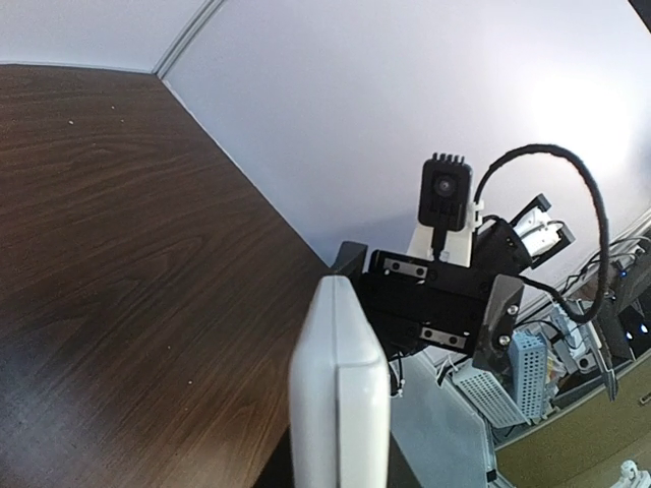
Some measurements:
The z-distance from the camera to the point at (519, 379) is 79.6 centimeters.
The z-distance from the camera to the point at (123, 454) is 21.0 centimeters.
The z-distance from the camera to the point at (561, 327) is 67.2 centimeters.
